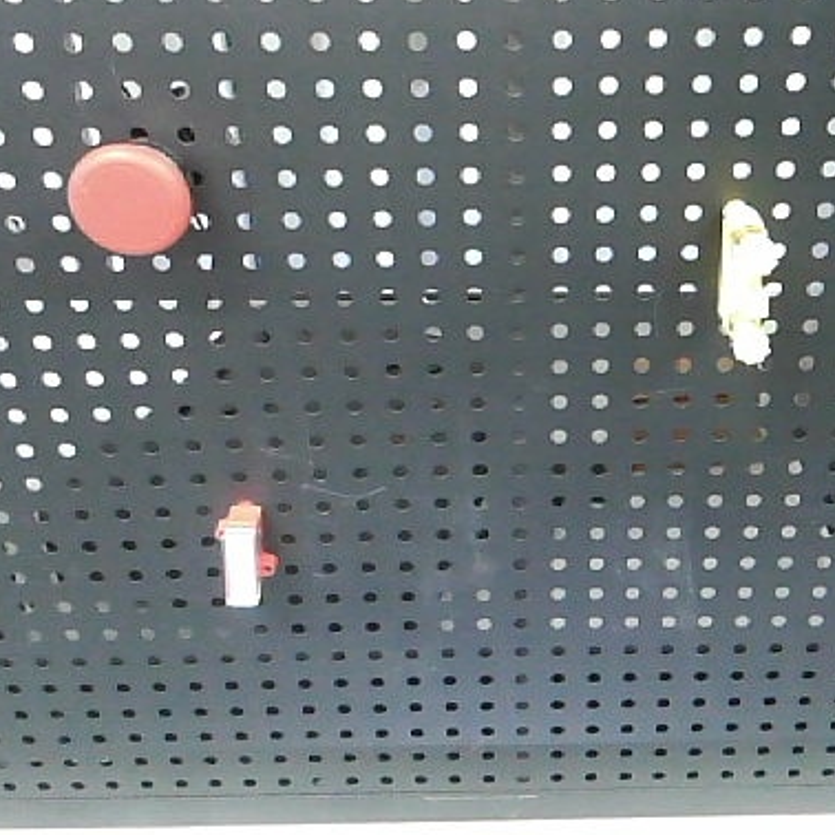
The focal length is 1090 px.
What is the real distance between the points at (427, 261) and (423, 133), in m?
0.048
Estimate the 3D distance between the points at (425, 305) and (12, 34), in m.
0.163
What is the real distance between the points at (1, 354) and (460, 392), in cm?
17.2
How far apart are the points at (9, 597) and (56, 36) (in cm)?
24.3
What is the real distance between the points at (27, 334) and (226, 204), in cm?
9.6
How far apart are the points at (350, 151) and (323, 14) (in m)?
0.046
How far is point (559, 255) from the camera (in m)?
0.394
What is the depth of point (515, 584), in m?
0.460
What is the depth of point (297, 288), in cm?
39.4
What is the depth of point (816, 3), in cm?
35.7
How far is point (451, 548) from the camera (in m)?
0.451
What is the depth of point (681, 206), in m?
0.385
